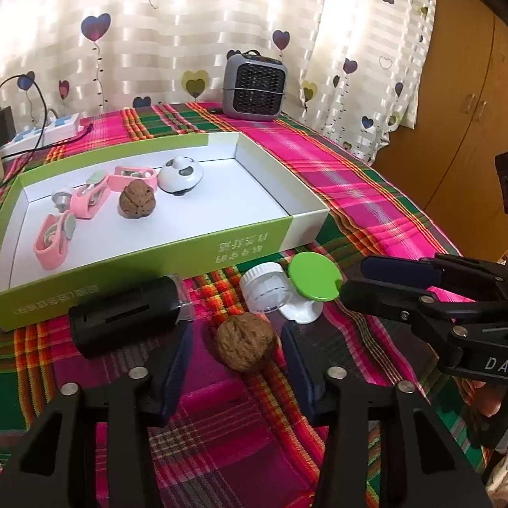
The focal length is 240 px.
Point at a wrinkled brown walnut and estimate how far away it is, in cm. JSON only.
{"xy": [245, 344], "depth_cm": 10.7}
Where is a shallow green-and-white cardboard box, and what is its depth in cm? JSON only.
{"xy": [143, 270], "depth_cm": 12.1}
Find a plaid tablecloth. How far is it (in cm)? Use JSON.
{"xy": [237, 449], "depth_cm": 9.0}
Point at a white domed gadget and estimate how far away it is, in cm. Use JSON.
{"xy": [180, 179], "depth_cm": 19.3}
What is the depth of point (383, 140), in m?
0.751
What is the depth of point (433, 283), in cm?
12.1
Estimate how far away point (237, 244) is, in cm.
14.4
